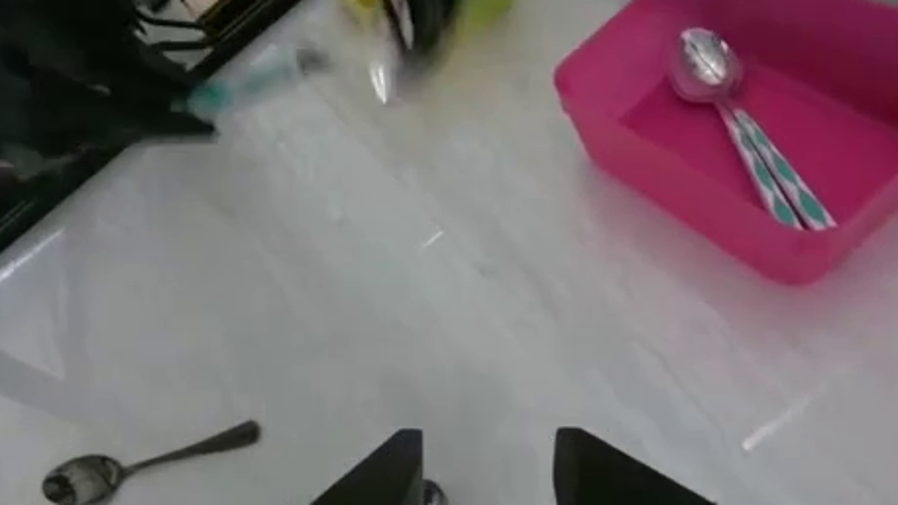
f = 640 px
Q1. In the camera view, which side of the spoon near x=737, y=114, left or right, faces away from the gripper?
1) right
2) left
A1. 1)

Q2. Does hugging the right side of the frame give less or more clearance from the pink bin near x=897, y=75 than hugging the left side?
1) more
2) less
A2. 2)

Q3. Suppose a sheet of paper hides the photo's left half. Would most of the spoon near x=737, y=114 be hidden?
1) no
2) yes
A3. 1)

